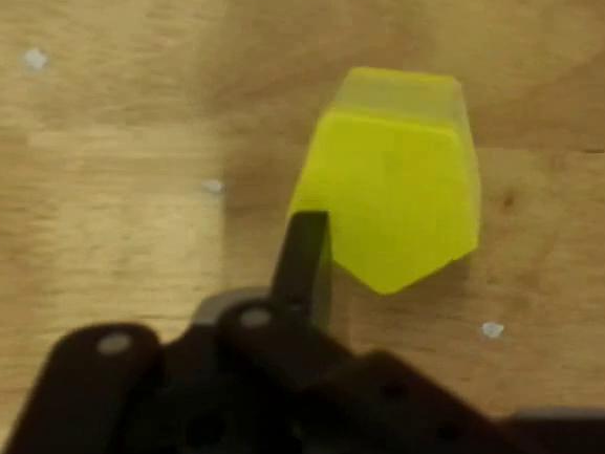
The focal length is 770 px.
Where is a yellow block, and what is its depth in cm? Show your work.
Pixel: (390, 161)
Endpoints: (299, 175), (479, 187)
Size in pixels = √((479 − 299)² + (187 − 175)²) = 180 px
Real size ≈ 3.7 cm
Depth = focal length × real size ÷ size in pixels = 770 × 3.7 ÷ 180 = 15.8 cm
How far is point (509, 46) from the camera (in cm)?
20.0
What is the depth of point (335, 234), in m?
0.159
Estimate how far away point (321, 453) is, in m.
0.095
